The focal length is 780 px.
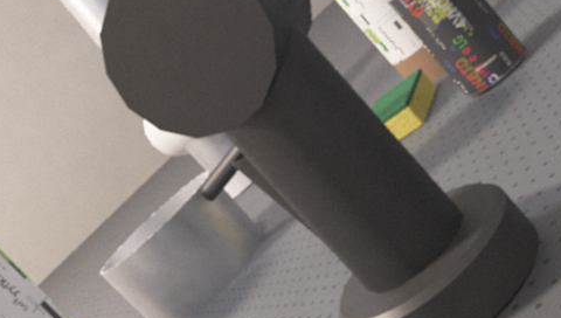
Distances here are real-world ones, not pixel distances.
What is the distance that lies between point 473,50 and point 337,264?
226mm

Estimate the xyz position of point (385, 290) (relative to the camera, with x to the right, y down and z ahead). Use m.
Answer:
(0.055, 0.069, 0.413)

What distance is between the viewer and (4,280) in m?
0.75

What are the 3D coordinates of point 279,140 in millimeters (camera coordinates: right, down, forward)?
(0, -9, 389)

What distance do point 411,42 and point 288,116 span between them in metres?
0.53

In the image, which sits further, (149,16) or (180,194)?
(180,194)

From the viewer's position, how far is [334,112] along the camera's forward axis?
0.39 meters

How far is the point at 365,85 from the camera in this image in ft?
3.98

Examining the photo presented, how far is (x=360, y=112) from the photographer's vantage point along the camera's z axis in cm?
40.0

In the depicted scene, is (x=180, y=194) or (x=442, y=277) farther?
(x=180, y=194)

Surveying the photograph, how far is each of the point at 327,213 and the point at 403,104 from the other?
1.290ft

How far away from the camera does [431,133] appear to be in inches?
28.73

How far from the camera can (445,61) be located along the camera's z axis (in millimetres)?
709

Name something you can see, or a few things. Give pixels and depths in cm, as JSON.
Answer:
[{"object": "can", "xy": [456, 25], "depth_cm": 68.7}, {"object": "pot", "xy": [186, 250], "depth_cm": 81.8}, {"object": "sponge", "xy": [406, 104], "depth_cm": 77.2}]

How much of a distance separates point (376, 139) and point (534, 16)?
471 millimetres

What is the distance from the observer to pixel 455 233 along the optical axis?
40.6 cm

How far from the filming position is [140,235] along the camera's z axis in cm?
96.7
